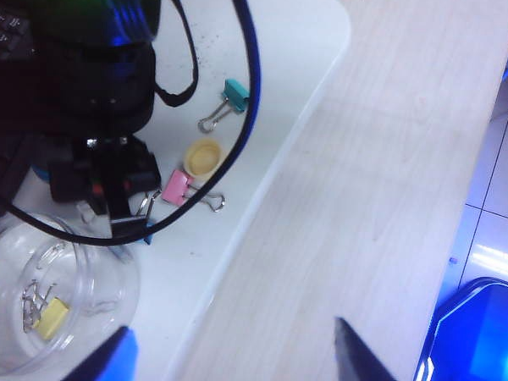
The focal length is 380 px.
Is the gripper pointing at the teal clip at 235,95 tightly enough, meaning within 1cm? Yes or no?

no

Determine whether the pink clip at 179,182 is within 10cm of the end-effector fingertips. Yes or no?

no

Forward distance along the gripper's axis, fingertips to the teal clip at 235,95, in cm? Answer in a sentence.

Moving straight along its axis, the tool tip reaches the level of the teal clip at 235,95 after 25.0cm.

